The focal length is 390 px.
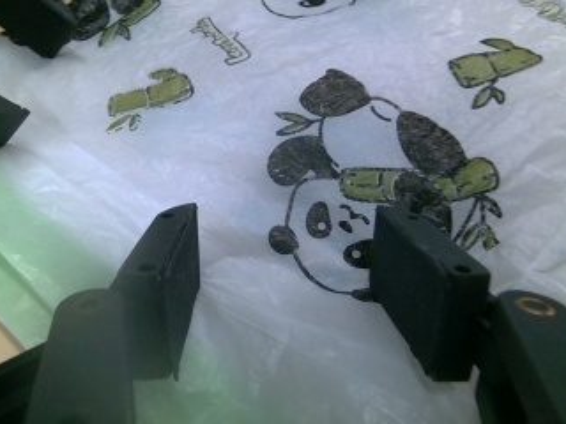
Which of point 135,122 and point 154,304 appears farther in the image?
point 135,122

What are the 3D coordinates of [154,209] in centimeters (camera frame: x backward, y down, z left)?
(-12.2, -0.1, 4.2)

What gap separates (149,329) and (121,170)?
0.262 feet

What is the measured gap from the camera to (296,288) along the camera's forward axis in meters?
0.114

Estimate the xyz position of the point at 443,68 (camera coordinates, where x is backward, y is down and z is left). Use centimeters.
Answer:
(-16.0, -5.8, -6.4)

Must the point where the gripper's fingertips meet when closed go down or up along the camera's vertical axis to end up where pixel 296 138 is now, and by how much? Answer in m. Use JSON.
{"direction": "up", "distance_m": 0.034}

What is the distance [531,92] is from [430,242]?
0.110 meters

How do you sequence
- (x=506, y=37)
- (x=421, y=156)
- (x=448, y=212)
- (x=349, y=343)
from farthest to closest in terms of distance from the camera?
(x=506, y=37) → (x=421, y=156) → (x=448, y=212) → (x=349, y=343)

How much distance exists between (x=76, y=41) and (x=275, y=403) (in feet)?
0.533

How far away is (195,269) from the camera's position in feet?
0.291

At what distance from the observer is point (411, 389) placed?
0.083m

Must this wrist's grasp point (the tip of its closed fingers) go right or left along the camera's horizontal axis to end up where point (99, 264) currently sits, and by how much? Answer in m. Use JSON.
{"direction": "left", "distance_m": 0.051}

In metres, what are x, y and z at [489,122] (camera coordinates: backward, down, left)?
(-0.146, -0.033, -0.075)

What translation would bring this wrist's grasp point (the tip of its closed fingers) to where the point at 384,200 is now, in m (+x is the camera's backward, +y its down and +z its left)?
(-0.009, -0.012, -0.032)

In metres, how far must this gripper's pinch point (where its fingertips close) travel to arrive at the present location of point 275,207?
0.017

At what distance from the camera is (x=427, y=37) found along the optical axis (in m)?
0.169

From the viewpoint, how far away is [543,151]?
0.122 meters

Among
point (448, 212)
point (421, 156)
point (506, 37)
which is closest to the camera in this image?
point (448, 212)

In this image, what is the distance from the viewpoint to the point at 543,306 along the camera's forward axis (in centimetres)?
6.8

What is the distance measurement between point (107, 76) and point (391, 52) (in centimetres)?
11.8

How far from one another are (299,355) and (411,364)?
1.04 inches

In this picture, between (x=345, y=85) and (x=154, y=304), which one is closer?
(x=154, y=304)

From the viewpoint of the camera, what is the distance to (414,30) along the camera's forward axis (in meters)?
0.171

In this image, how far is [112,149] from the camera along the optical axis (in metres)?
0.136

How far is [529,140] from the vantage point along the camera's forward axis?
126mm

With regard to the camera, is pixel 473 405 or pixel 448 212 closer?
pixel 473 405

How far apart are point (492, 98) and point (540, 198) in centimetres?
5.7
